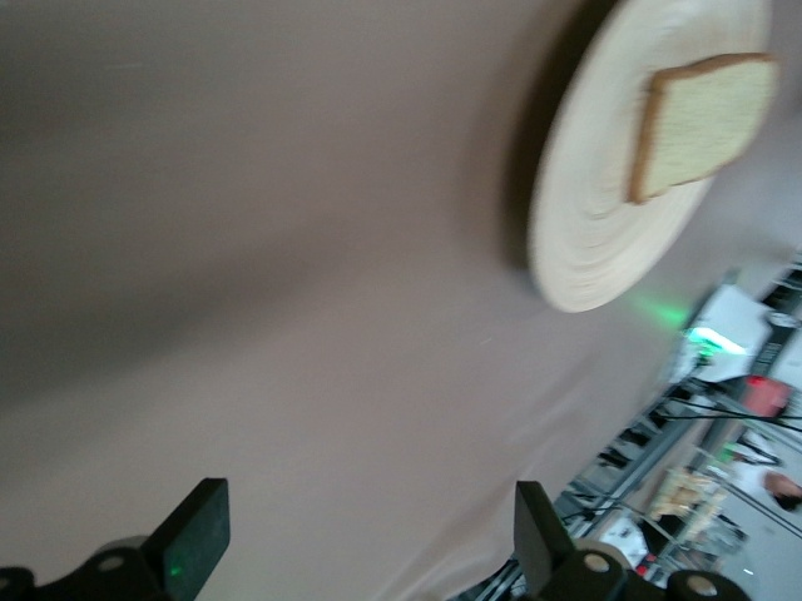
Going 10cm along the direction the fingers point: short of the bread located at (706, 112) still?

yes

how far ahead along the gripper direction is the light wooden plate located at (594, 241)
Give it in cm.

29.4

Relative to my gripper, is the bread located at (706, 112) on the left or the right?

right

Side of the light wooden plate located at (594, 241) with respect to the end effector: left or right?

right

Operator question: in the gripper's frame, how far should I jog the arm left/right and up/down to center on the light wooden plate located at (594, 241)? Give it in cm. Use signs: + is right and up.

18.5, 9.7

